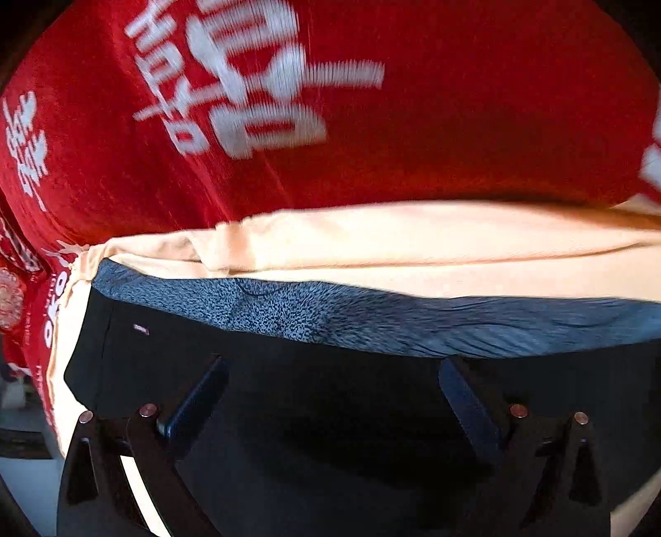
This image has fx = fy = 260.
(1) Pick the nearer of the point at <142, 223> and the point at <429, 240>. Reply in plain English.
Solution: Between the point at <142, 223> and the point at <429, 240>, the one that comes first in depth is the point at <429, 240>.
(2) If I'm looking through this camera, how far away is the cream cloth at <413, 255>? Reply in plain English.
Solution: The cream cloth at <413, 255> sits 15.6 centimeters from the camera.
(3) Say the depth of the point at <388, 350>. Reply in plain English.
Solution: Relative to the camera, the point at <388, 350> sits at a depth of 12.9 centimeters.
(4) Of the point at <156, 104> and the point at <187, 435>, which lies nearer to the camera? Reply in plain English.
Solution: The point at <156, 104> and the point at <187, 435> differ in depth, and the closer of them is the point at <187, 435>.
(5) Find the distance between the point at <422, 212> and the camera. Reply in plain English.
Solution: The depth of the point at <422, 212> is 15.9 centimeters.
